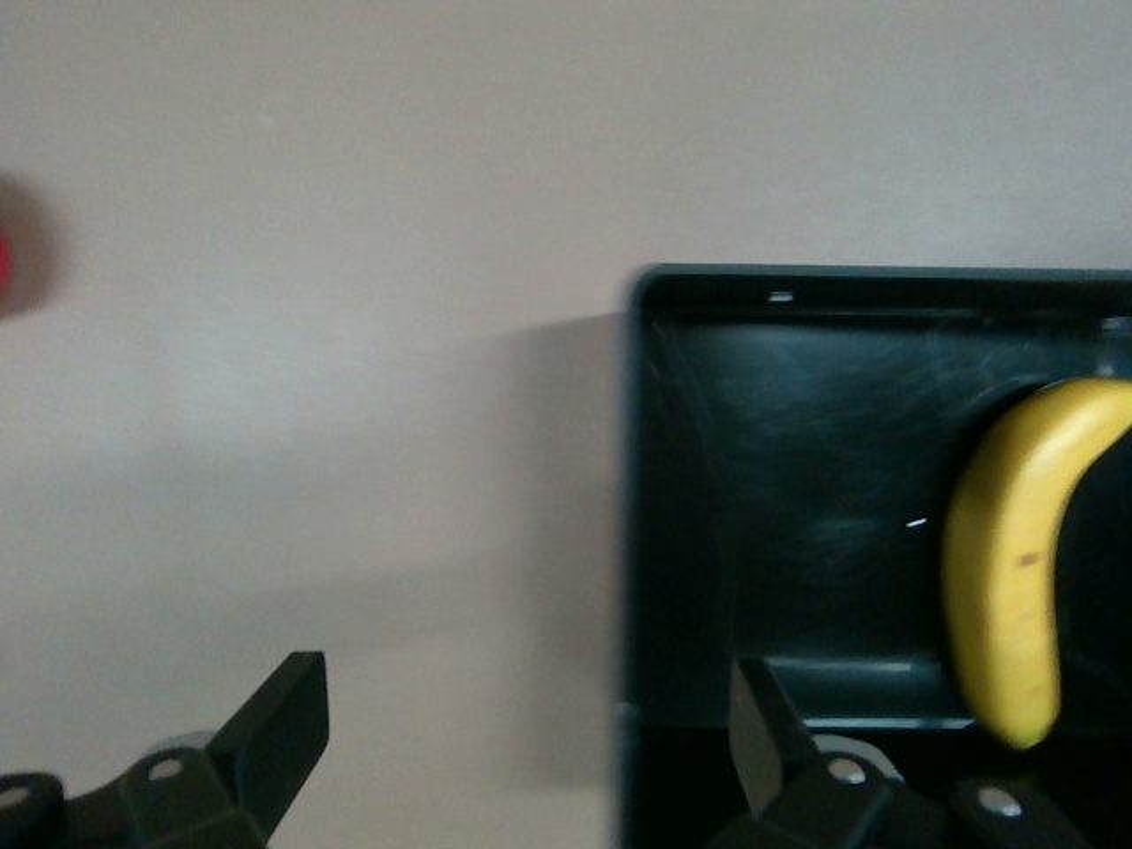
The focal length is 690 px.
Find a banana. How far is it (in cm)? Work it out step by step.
Pixel: (1016, 566)
Opposite edges: (976, 716), (1062, 382)
Size in the image = sqrt((1062 - 976)**2 + (716 - 382)**2) = 345 px
Real size ~ 16.8 cm
Distance = focal length * real size / size in the image = 690 * 16.8 / 345 = 33.6 cm
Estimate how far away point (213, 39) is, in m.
0.328
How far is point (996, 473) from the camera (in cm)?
31.5
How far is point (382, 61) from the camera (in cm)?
32.8
